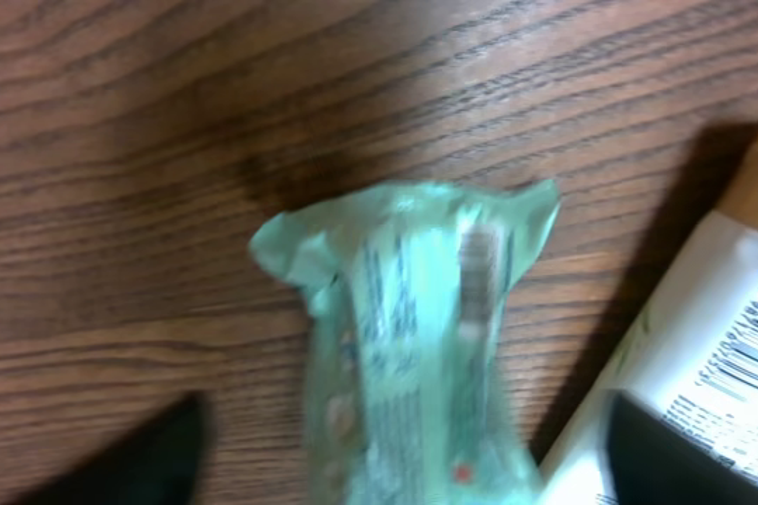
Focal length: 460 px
Distance between end-effector fingertips and the pale green plastic packet (cm)? Answer in JSON.
Answer: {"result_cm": 3.6}
